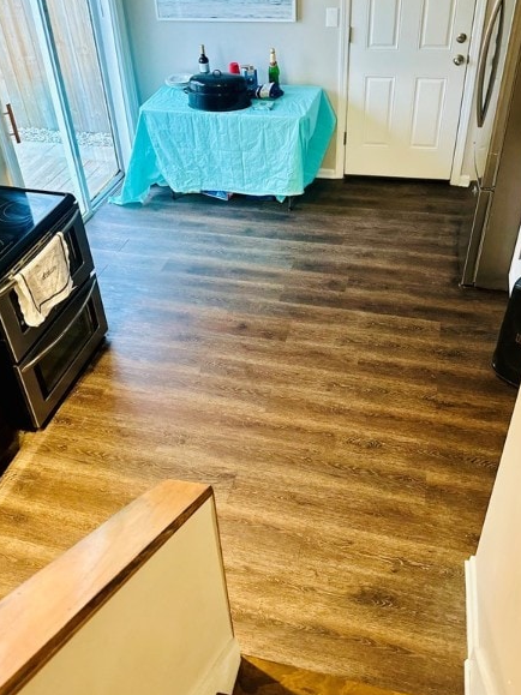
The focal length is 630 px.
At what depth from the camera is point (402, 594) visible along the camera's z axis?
240cm

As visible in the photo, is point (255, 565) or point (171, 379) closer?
point (255, 565)

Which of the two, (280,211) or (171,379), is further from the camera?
(280,211)

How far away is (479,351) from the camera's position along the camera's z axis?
3.35 m

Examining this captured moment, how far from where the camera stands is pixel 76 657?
113 cm

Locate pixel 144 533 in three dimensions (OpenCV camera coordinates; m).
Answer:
(-0.23, 0.37, 1.28)

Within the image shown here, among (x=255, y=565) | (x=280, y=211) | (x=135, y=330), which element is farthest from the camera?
(x=280, y=211)

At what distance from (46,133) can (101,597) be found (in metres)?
3.85

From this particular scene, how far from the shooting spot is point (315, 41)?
429 centimetres

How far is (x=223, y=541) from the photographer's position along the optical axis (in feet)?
8.47

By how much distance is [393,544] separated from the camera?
2.55 m

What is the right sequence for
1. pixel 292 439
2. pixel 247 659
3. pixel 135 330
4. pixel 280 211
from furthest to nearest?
pixel 280 211
pixel 135 330
pixel 292 439
pixel 247 659

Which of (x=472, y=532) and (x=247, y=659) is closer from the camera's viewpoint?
(x=247, y=659)

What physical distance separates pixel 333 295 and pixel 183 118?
166 centimetres

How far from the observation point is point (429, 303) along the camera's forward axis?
12.0ft

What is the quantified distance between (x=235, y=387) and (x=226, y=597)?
4.77 feet

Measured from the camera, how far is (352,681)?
6.86 ft

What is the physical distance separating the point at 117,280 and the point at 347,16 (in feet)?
7.82

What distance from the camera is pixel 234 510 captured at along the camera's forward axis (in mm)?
2688

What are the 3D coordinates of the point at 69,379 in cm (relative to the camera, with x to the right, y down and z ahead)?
(-96, 16, 315)

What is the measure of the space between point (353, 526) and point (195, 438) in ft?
2.73

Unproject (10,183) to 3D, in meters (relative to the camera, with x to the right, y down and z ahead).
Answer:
(-1.38, -0.91, 3.36)

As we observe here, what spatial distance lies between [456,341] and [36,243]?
221 centimetres
